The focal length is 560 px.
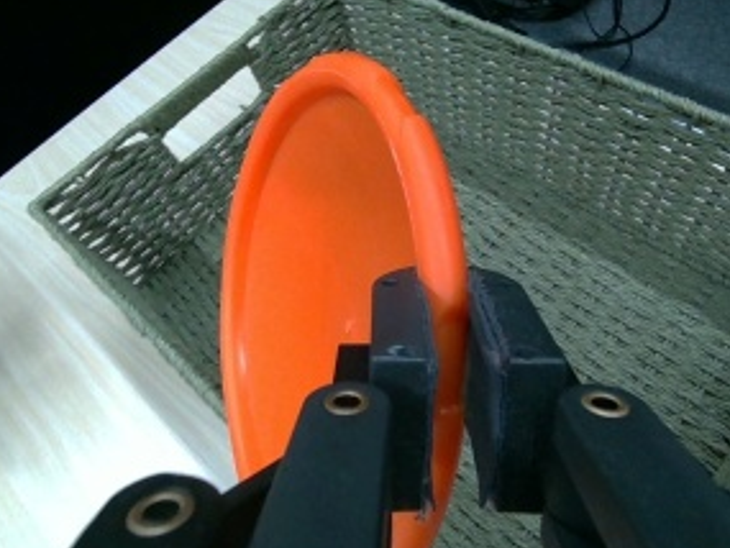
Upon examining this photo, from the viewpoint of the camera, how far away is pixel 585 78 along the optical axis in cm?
30.0

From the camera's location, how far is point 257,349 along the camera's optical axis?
242 millimetres

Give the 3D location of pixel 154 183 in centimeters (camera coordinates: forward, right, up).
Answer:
(38.5, -14.3, 6.2)

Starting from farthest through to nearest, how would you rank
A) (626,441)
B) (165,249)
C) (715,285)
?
(165,249) > (715,285) > (626,441)

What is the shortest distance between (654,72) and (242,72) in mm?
1179

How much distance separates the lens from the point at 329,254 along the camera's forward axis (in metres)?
0.211

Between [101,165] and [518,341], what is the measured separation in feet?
1.117

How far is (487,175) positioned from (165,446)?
296 mm

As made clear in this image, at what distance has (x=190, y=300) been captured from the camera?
41.6 cm

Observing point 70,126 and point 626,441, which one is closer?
point 626,441

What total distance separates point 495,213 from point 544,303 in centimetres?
7.7

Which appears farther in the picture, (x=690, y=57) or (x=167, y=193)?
(x=690, y=57)

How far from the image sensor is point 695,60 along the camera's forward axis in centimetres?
131.3

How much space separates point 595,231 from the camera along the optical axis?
373mm

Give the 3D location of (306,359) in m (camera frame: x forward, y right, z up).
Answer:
(0.222, -0.023, -0.034)

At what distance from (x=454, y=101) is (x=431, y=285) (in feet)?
1.098

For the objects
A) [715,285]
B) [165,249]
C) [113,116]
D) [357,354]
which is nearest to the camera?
[357,354]

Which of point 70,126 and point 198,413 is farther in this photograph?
point 70,126

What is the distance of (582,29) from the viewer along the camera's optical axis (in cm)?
144.4

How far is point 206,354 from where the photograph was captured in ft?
1.281

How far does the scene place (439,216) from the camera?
0.099 meters

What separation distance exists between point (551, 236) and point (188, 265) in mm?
270

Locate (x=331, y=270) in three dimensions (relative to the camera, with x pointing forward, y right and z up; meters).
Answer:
(0.210, -0.012, 0.001)
